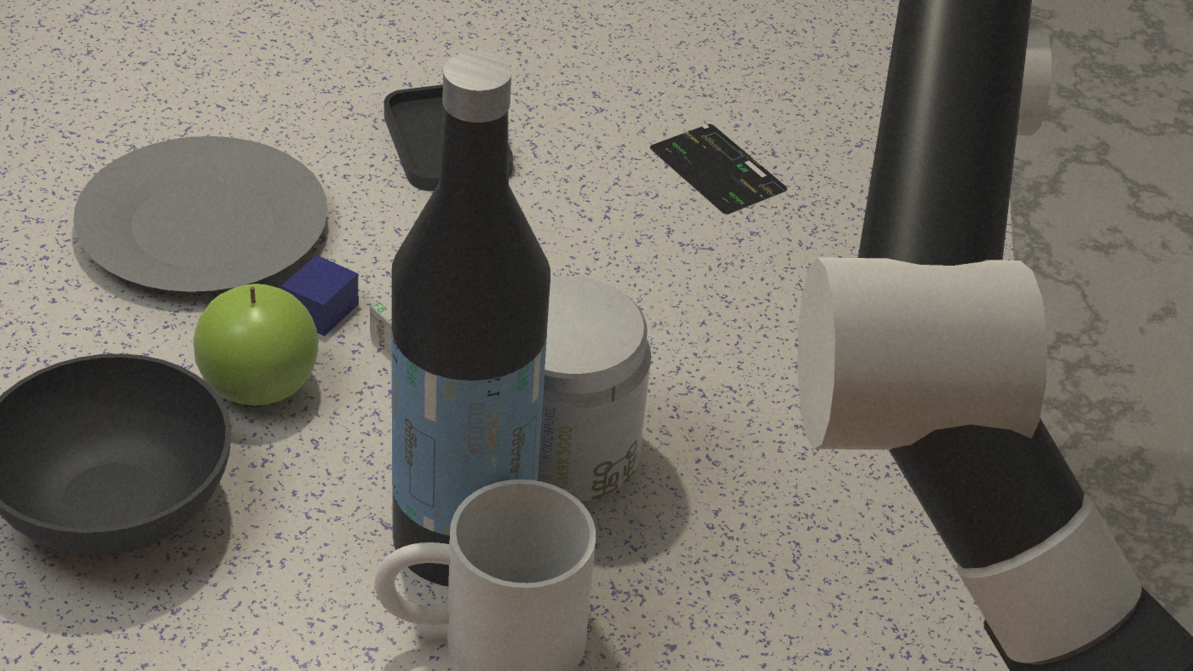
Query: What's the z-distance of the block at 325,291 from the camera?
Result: about 1.167 metres
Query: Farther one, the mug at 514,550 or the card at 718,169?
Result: the card
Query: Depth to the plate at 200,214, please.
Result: about 1.246 metres
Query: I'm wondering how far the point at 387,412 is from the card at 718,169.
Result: about 0.320 metres
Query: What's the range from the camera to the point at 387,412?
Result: about 1.129 metres
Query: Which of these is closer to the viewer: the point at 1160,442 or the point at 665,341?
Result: the point at 665,341
